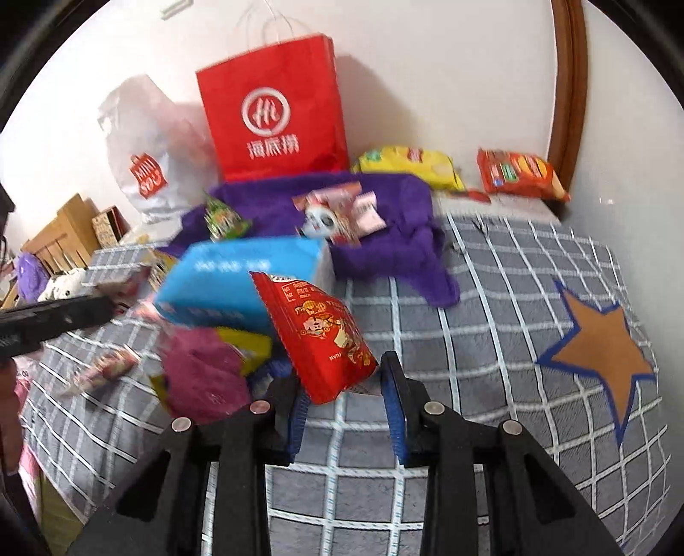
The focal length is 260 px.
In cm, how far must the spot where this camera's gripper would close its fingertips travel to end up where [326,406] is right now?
7.0

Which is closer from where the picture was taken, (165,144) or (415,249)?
(415,249)

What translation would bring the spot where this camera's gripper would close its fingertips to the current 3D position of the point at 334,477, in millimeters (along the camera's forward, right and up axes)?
(7, -9, -81)

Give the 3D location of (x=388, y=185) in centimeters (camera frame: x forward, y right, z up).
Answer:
(37.2, 6.2, 15.9)

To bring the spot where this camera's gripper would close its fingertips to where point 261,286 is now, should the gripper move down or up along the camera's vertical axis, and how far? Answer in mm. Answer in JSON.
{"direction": "up", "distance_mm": 38}

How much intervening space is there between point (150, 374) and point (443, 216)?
39.6 cm

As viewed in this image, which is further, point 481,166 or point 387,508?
point 481,166

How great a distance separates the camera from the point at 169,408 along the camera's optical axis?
14.1 cm

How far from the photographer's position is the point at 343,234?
274 millimetres

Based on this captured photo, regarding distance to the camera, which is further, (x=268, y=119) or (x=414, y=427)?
(x=268, y=119)

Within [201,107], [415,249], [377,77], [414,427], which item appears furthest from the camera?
[201,107]

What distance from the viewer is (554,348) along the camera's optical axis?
0.178m

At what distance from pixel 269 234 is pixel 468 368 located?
284 millimetres

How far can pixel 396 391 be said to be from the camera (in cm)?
8.5

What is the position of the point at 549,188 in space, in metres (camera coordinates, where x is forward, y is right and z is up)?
(0.363, 0.385, 0.196)

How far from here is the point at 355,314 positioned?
23.4 cm

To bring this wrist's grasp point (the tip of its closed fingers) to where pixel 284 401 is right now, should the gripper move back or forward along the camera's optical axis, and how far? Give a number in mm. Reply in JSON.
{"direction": "back", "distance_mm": 48}

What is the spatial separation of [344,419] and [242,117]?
45.2 cm

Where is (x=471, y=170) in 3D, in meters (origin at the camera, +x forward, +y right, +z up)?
(0.470, 0.261, 0.255)

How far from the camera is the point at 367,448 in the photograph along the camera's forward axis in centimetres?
15.0

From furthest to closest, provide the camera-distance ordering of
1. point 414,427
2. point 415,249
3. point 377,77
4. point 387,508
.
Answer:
1. point 377,77
2. point 415,249
3. point 387,508
4. point 414,427

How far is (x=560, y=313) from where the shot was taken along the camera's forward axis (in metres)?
0.204

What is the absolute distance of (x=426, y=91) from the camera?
0.374 meters

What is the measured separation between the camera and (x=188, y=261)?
22.3cm

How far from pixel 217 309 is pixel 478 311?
22.0cm

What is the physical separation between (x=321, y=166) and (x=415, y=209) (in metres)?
0.193

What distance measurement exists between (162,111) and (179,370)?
468 millimetres
